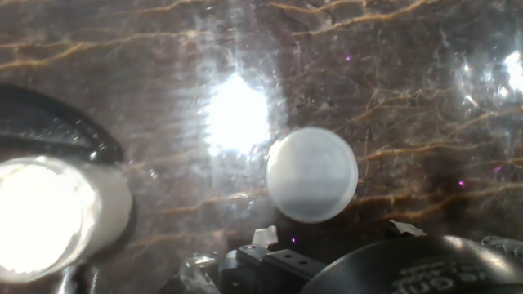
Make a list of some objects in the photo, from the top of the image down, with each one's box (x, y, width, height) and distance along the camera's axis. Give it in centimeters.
black curved plastic object: [0, 83, 123, 81]; 25.5 cm
white round lid: [266, 127, 92, 96]; 25.6 cm
white cylindrical container: [0, 156, 132, 127]; 19.4 cm
white round lid: [0, 158, 82, 116]; 19.3 cm

